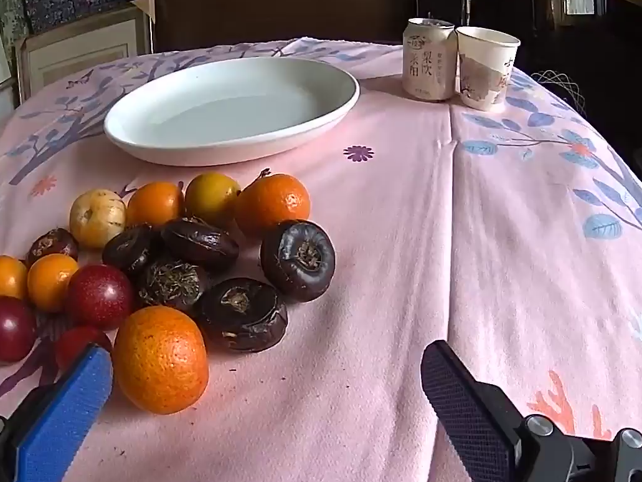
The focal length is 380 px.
### how wide is the dark brown fruit @ 243,314, more than 0.1 metres? Reply YES or NO.
NO

### What's the distance to the big orange @ 160,353 from the camera position? Give it in metres. Reply in plain English.
0.139 metres, roughly.

### How far off is the big orange @ 160,353 from the paper cup @ 485,50? Give it in metres. Reply in plain English.
About 0.395 metres, straight-line.

